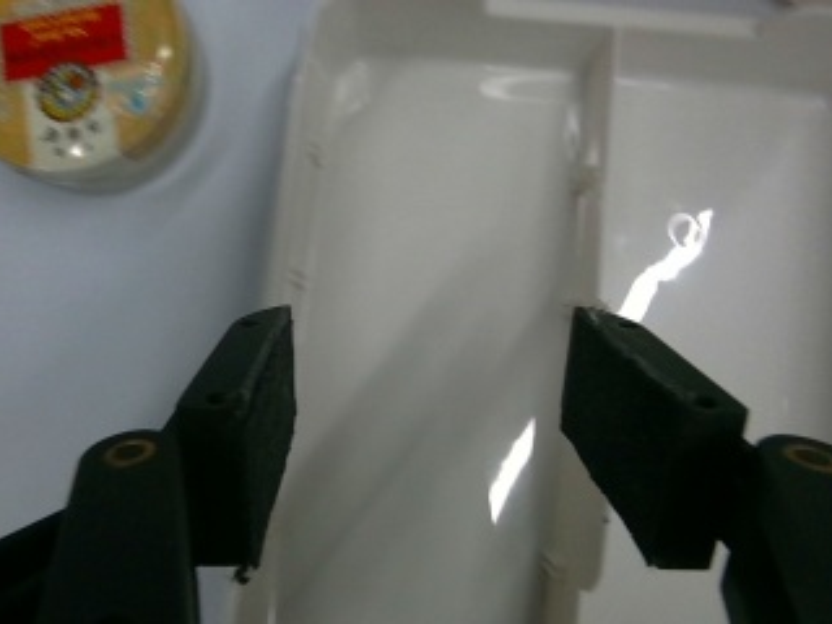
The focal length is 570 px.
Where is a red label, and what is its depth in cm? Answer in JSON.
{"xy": [76, 35], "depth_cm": 15.6}
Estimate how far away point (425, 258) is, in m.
0.175
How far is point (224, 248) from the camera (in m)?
0.178
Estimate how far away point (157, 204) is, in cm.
17.9
